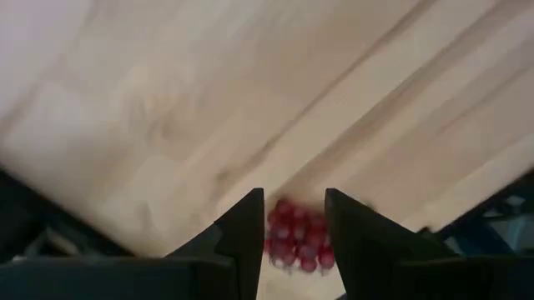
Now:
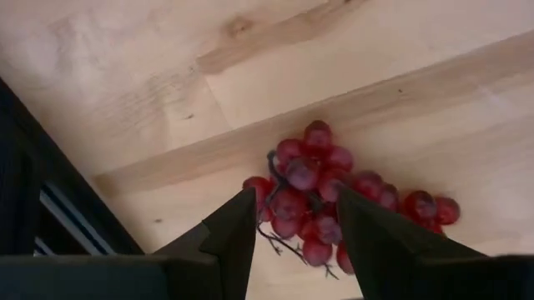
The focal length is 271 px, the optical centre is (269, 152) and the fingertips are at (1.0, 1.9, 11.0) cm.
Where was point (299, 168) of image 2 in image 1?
[280, 229]
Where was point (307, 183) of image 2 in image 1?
[286, 234]
